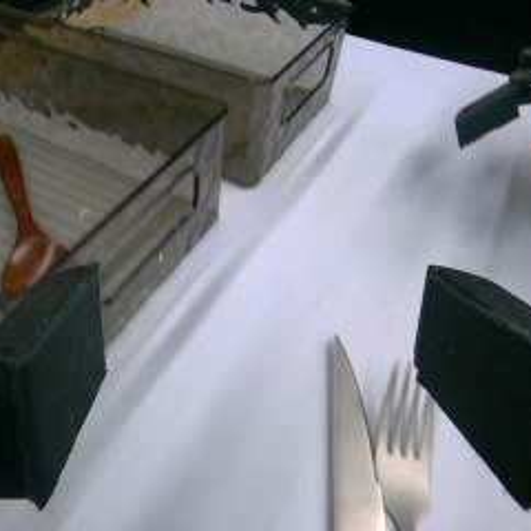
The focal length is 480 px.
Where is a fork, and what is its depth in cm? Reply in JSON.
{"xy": [403, 450], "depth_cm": 21.0}
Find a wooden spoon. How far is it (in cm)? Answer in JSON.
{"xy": [38, 251], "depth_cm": 25.5}
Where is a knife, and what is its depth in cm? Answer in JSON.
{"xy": [355, 487], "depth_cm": 19.8}
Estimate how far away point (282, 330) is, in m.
0.249
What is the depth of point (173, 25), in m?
0.444
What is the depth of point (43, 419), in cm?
7.0
